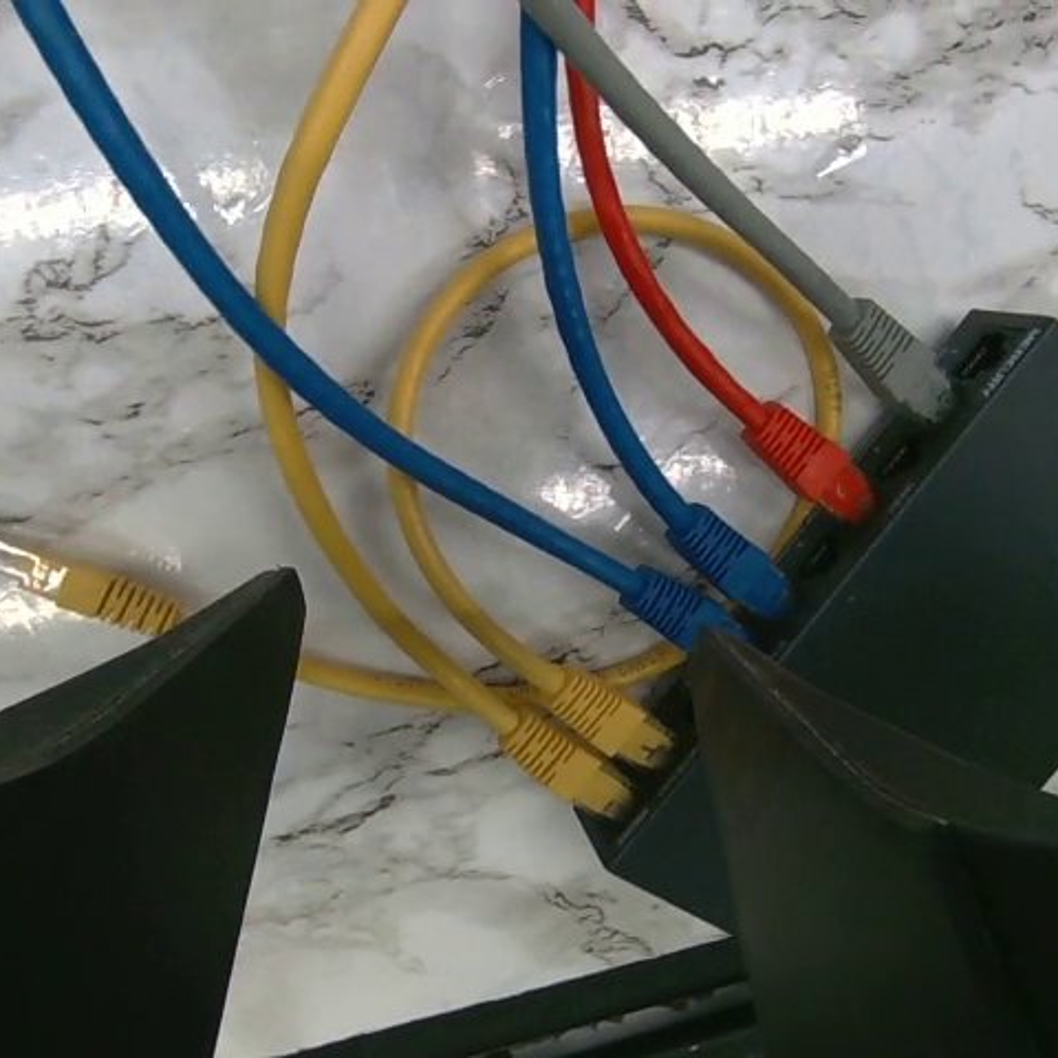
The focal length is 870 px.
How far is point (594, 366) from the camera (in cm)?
16.7
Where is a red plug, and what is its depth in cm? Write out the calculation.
Location: (807, 461)
Opposite edges: (791, 488), (830, 441)
Size in pixels = √((830 - 791)² + (488 - 441)²) = 61 px
Actual size ≈ 1.4 cm
Depth = focal length · actual size / size in pixels = 870 · 1.4 / 61 = 20.0 cm
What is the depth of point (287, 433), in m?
0.16
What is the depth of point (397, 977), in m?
0.23
